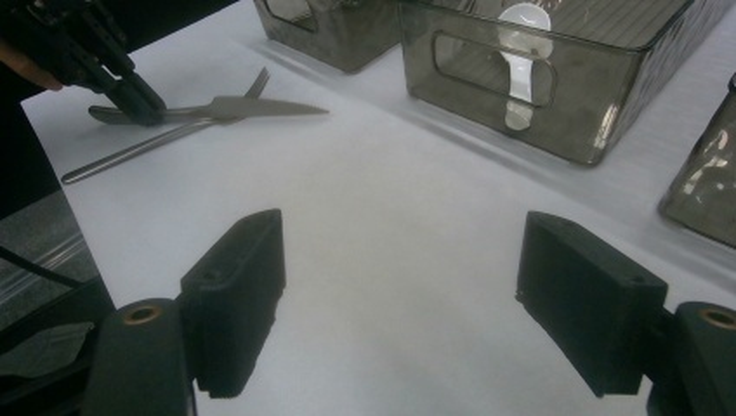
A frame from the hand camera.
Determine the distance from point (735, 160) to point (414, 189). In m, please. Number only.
0.149

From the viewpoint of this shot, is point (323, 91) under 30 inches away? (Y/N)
Y

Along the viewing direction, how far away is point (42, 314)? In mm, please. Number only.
393

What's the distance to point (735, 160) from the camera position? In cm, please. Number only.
15.6

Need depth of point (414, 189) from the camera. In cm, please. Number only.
24.0

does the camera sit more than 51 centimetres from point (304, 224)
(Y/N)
N

